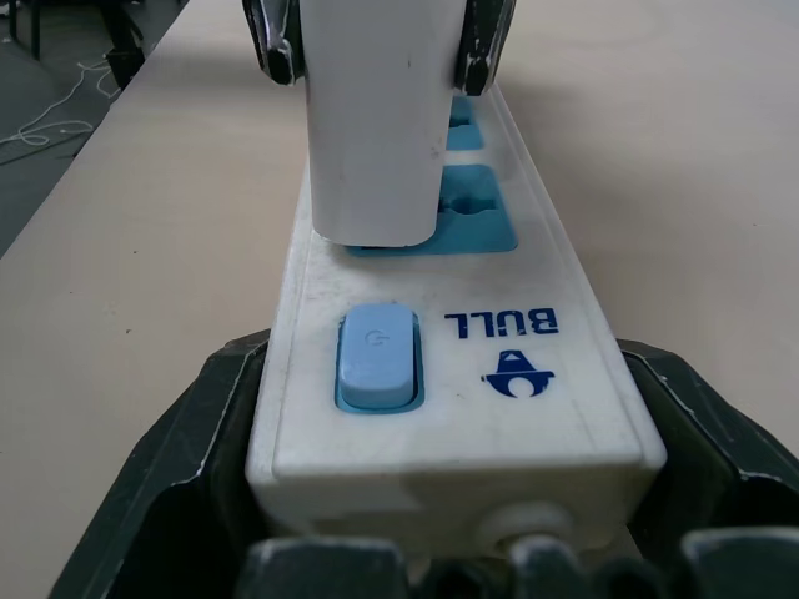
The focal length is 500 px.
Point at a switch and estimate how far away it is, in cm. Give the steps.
Pixel: (376, 373)
Edge pixels: (338, 356), (413, 356)
Size in pixels = 413 - 338 = 75 px
Real size: about 1.1 cm
Distance = focal length * real size / size in pixels = 500 * 1.1 / 75 = 7.3 cm
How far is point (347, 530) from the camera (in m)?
0.067
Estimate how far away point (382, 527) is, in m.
0.067
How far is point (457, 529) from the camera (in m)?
0.068
